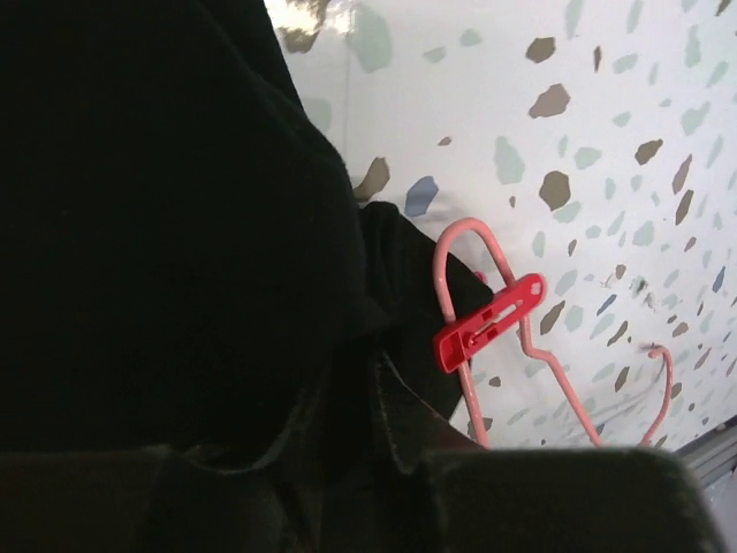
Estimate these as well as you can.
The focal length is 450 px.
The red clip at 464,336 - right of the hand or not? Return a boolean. true
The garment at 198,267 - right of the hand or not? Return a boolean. false
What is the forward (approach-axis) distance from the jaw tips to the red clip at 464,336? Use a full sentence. For the fingertips to be even with the red clip at 464,336, the arm must advance 0.3 inches.
